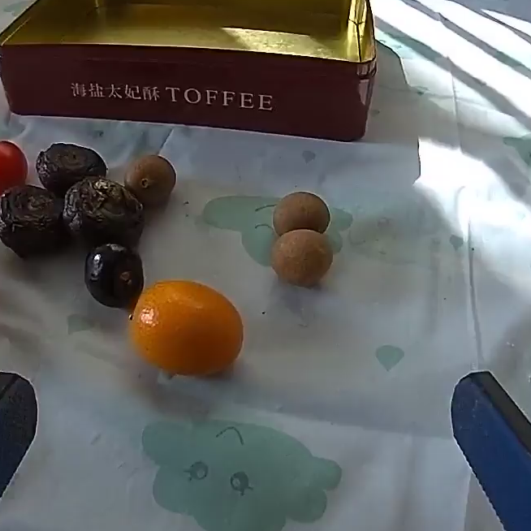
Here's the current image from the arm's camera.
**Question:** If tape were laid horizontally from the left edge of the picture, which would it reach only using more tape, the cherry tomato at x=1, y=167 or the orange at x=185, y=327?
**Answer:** The orange

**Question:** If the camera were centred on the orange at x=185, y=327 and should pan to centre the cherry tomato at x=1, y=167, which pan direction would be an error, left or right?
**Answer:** Right

